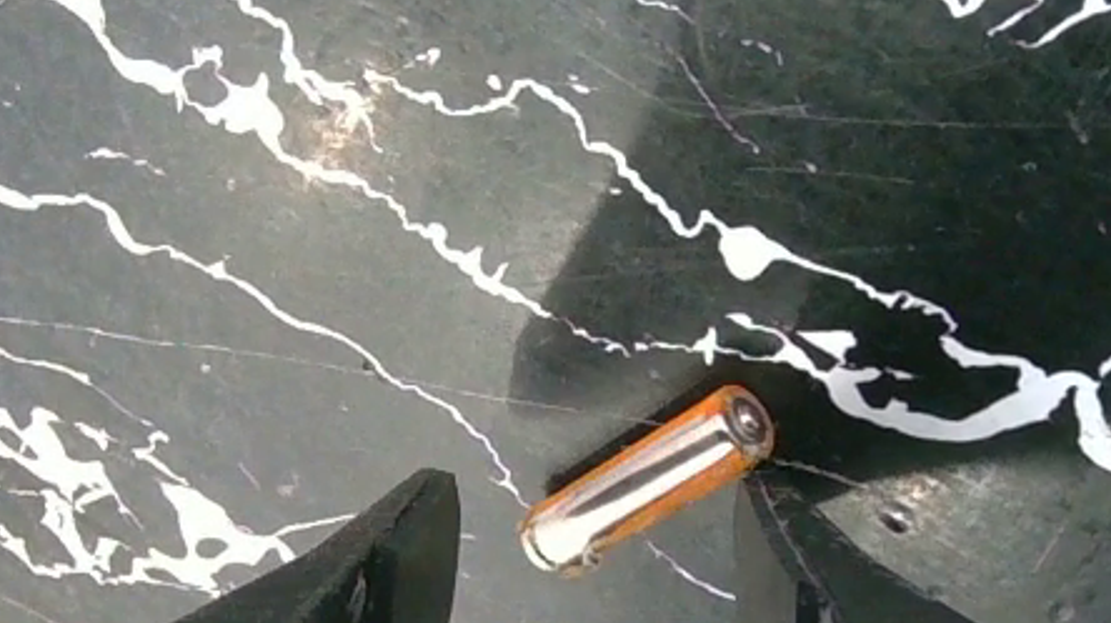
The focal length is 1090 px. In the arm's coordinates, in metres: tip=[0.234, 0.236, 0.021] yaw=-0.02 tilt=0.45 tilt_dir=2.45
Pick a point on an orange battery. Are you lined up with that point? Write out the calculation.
Orange battery: pixel (709, 446)
Where the gripper would land: (600, 482)
Gap right in the picture ≈ 0.015 m
Gap up in the picture ≈ 0.011 m
Picture right, in the arm's axes = (cos(yaw), sin(yaw)) = (cos(-0.02), sin(-0.02)) = (1.000, -0.020)
Picture up, in the arm's axes = (-sin(yaw), cos(yaw)) = (0.020, 1.000)
Move = gap right × picture right + gap up × picture up = 0.015 × (1.000, -0.020) + 0.011 × (0.020, 1.000) = (0.015, 0.011) m
Target = tip + move = (0.234, 0.236) + (0.015, 0.011) = (0.249, 0.247) m
Distance to move = √(0.015² + 0.011²) = 0.019 m
Lined up (within 0.02 m)? 0.019 < 0.02, so yes
